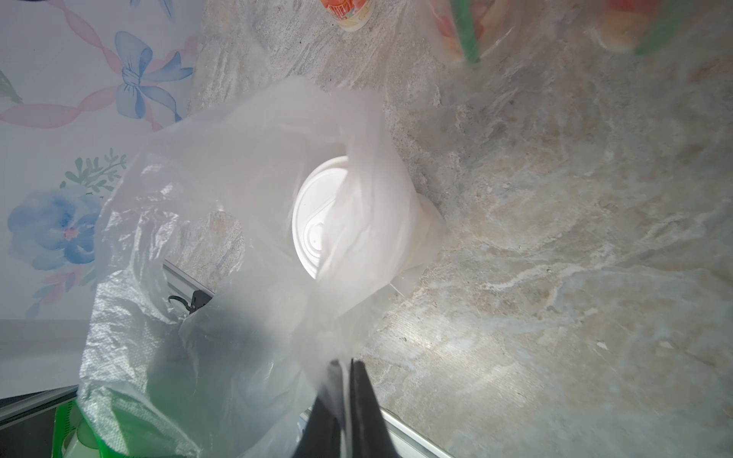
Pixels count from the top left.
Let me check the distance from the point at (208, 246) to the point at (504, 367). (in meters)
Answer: Best guess: 0.52 meters.
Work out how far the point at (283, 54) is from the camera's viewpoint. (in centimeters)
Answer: About 42 centimeters.
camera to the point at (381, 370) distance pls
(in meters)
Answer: Around 0.35 meters.
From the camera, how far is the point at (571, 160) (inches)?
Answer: It's roughly 10 inches from the lens.
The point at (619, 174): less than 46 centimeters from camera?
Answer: Yes.
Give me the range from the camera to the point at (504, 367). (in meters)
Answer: It's roughly 0.29 meters from the lens.
